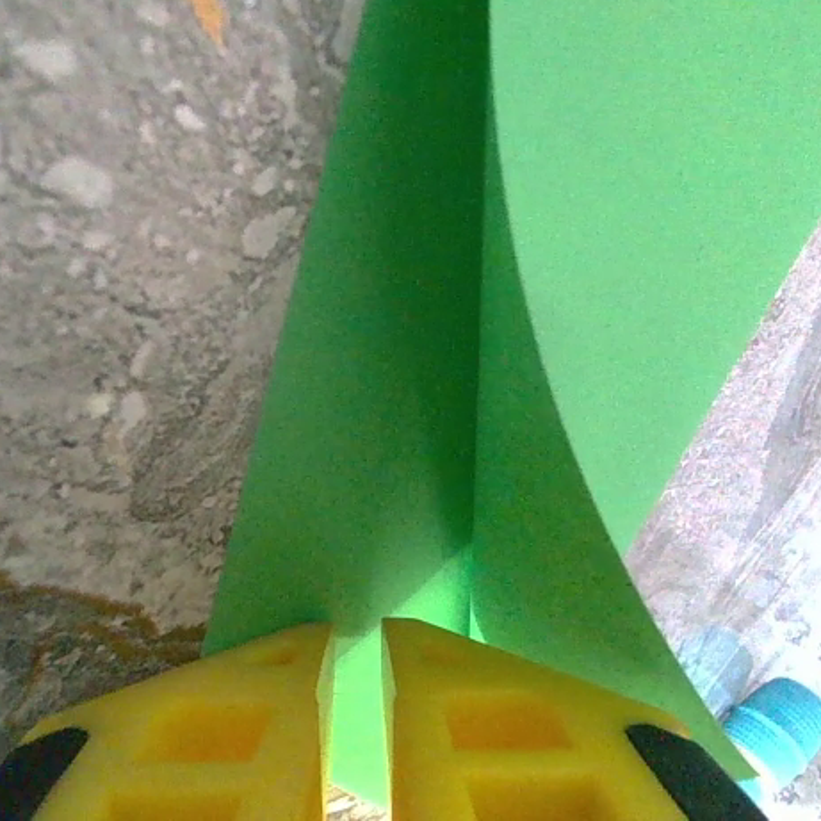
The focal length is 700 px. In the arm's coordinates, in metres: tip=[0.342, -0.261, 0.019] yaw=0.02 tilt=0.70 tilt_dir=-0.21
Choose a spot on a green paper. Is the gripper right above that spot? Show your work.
Green paper: at (679, 113)
Going straight down, the gripper lands at: (337, 642)
Gap right in the picture ≈ 0.055 m
Gap up in the picture ≈ 0.061 m
Picture right, in the arm's axes = (cos(yaw), sin(yaw)) = (cos(0.02), sin(0.02)) = (1.000, 0.020)
Picture up, in the arm's axes = (-sin(yaw), cos(yaw)) = (-0.020, 1.000)
Move = gap right × picture right + gap up × picture up = 0.055 × (1.000, 0.020) + 0.061 × (-0.020, 1.000) = (0.054, 0.062) m
Target = tip + move = (0.342, -0.261) + (0.054, 0.062) = (0.396, -0.199) m
Length of the move = √(0.054² + 0.062²) = 0.082 m
Lined up (within 0.02 m)? 0.082 ≥ 0.02, so no
